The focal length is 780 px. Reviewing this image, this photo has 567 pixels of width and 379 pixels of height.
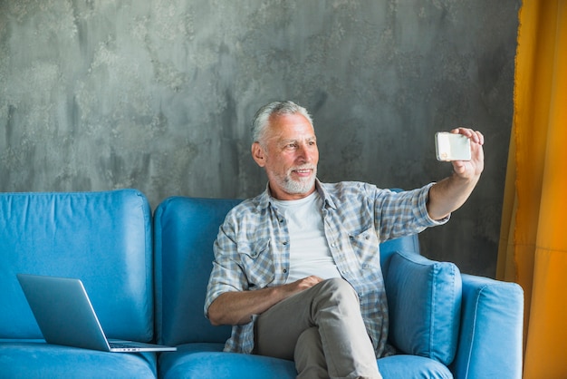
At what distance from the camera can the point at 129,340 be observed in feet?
8.75

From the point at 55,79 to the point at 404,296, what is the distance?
5.60 feet

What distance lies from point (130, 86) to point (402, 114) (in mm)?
1122

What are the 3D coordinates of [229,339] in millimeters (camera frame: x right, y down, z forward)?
(-169, 469, 2428)

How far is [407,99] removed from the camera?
321 cm

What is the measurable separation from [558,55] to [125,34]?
1671mm

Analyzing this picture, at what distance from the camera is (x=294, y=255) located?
250 centimetres

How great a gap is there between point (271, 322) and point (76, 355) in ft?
1.84

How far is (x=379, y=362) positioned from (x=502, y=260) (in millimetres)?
1156

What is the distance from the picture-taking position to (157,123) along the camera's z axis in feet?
10.4

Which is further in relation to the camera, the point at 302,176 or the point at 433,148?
the point at 433,148

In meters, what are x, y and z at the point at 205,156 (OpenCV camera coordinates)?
(-0.32, -0.14, 3.20)

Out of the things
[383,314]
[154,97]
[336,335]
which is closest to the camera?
[336,335]

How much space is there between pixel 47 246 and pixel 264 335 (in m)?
0.89

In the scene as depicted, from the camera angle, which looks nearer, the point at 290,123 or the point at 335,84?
the point at 290,123

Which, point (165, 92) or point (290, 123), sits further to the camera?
point (165, 92)

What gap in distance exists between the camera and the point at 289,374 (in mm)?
2070

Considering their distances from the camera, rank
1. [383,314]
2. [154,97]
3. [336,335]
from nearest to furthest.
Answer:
[336,335]
[383,314]
[154,97]

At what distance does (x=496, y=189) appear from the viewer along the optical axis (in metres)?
3.22

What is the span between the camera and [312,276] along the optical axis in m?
2.35

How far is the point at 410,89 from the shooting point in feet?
10.5

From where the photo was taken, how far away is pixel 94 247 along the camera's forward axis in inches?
106

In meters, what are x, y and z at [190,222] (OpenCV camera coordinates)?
(-0.33, 0.12, 2.74)
